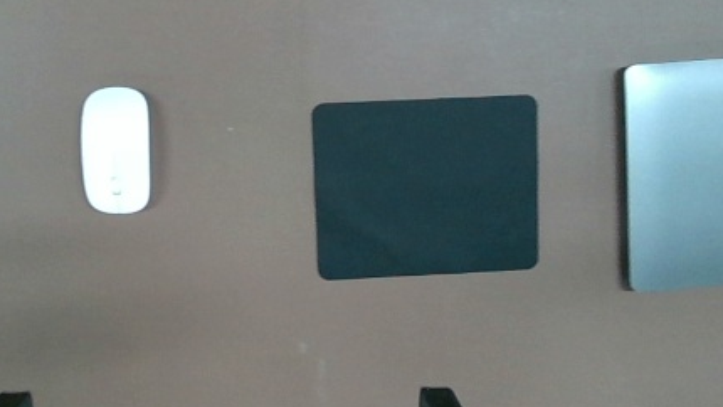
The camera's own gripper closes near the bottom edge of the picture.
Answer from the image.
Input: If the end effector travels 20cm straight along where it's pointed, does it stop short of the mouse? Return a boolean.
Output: true
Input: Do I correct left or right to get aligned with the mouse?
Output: Left, that's it.
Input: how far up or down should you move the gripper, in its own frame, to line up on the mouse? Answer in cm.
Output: 6.6cm up in the wrist view.
